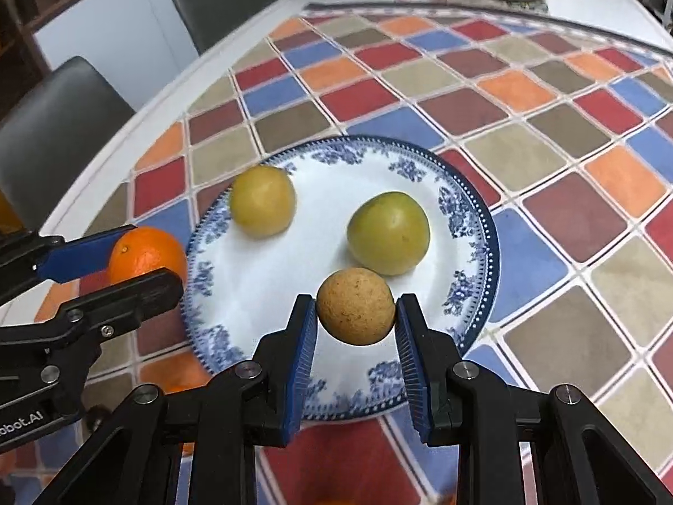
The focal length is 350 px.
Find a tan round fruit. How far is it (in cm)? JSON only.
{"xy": [355, 302], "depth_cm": 11.1}
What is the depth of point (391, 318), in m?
0.117
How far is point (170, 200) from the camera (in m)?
0.302
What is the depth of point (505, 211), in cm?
23.5
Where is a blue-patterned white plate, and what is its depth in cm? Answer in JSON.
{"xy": [244, 284], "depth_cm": 22.7}
